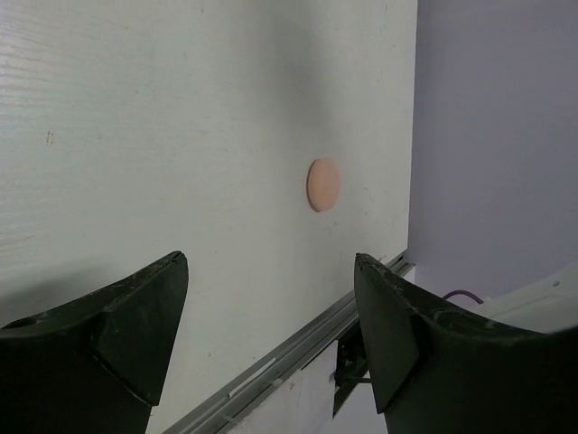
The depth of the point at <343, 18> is 16.3 inches.
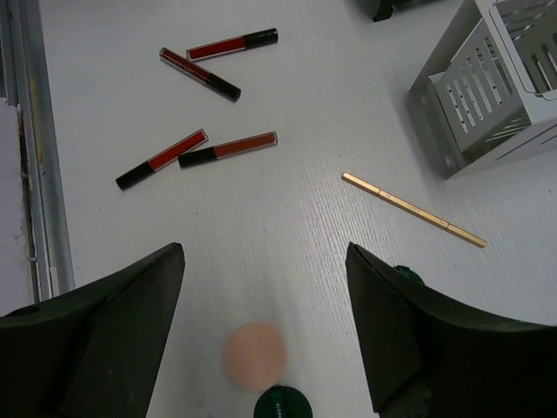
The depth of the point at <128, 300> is 3.7 inches.
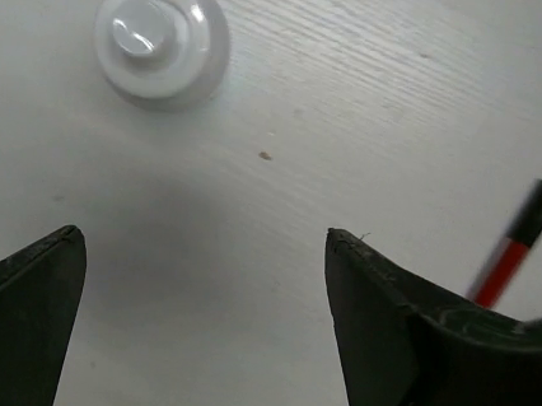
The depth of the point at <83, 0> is 10.0 inches.
